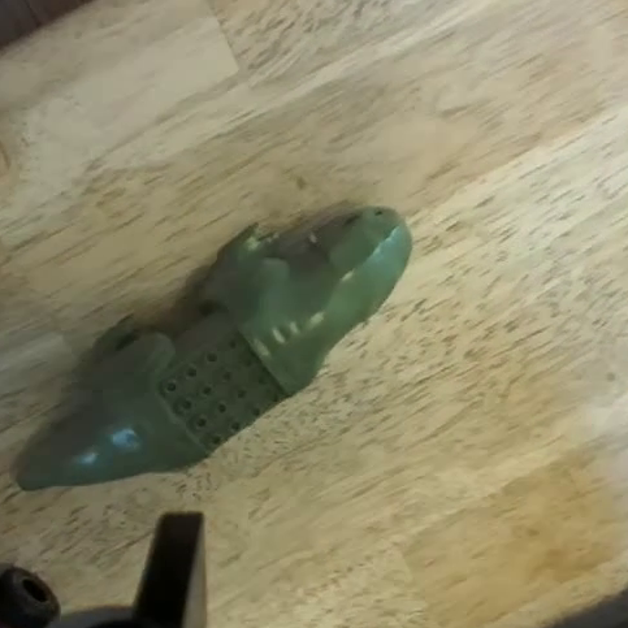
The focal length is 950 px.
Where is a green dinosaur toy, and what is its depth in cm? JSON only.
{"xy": [299, 285], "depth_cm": 29.8}
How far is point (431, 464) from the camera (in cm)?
39.3
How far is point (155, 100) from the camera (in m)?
0.313
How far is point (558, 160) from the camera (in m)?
0.348
